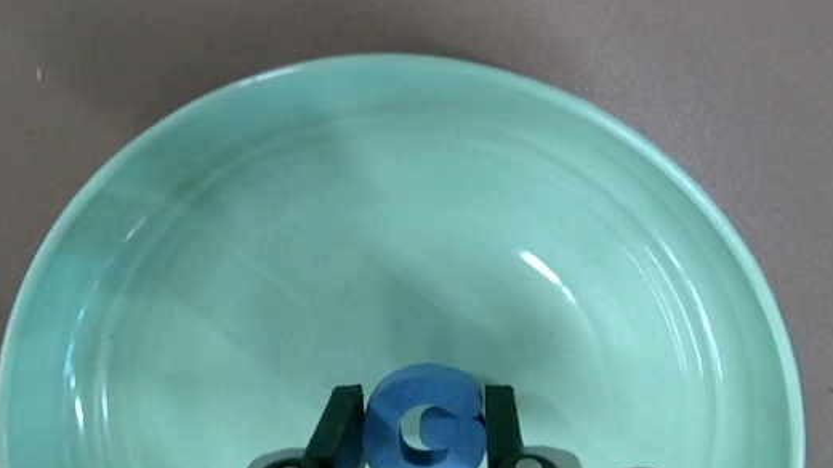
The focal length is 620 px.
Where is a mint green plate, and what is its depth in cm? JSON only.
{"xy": [329, 223], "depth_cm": 16.1}
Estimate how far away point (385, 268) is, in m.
0.162
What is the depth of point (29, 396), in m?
0.153
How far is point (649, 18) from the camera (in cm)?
15.7
